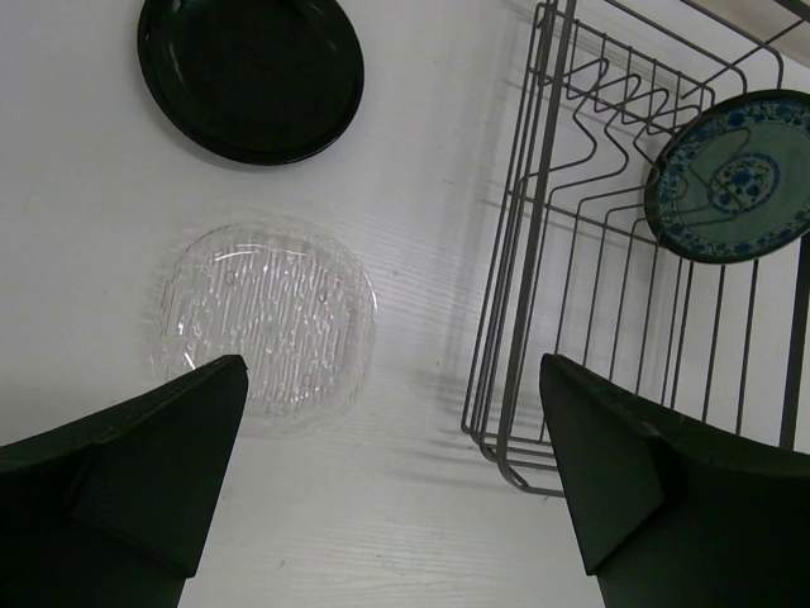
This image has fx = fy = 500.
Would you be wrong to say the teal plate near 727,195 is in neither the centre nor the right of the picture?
yes

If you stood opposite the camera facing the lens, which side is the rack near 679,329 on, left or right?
left

